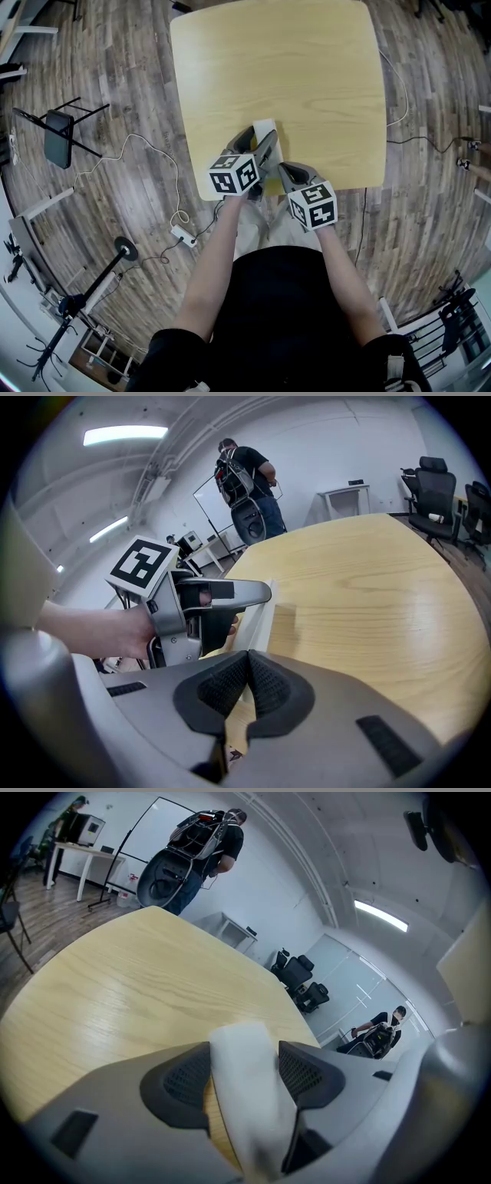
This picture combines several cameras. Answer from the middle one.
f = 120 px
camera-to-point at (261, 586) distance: 5.6in
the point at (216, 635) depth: 6.7in
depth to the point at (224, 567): 120.0in
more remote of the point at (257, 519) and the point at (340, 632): the point at (257, 519)
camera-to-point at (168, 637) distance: 3.9in
